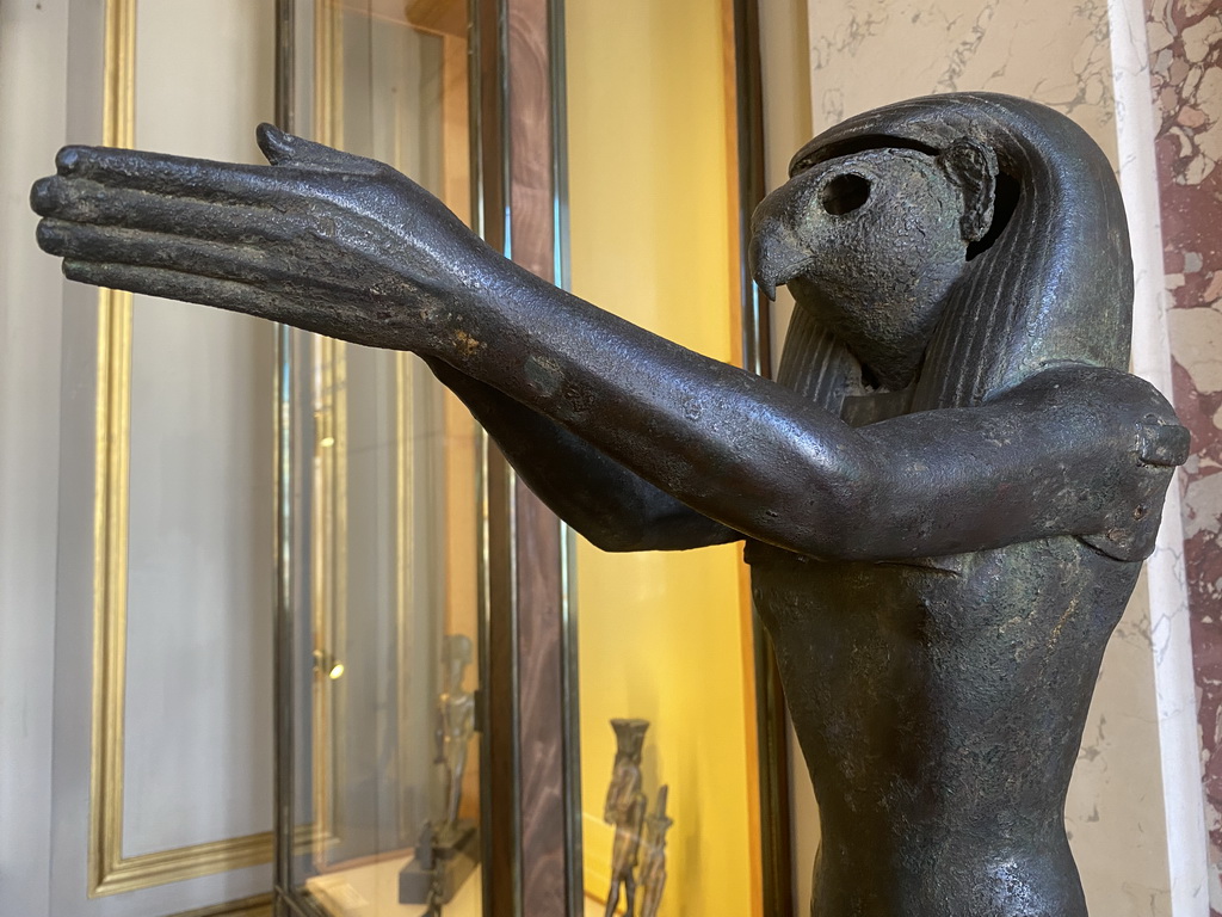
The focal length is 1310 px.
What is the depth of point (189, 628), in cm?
139.1
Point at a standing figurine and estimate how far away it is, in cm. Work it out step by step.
Pixel: (455, 721)
Edges: (450, 831), (457, 633)
Size in pixels = sqrt((457 - 450)**2 + (831 - 633)**2) = 198 px
Physical size ~ 14.9 cm
Distance = focal length * physical size / size in pixels = 1310 * 14.9 / 198 = 98.6 cm
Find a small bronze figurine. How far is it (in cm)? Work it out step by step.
Pixel: (445, 824)
Edges: (433, 912), (462, 635)
Size in pixels = sqrt((462 - 433)**2 + (912 - 635)**2) = 279 px
Physical size ~ 21.1 cm
Distance = focal length * physical size / size in pixels = 1310 * 21.1 / 279 = 99.1 cm
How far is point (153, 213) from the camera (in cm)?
36.4
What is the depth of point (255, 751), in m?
1.430
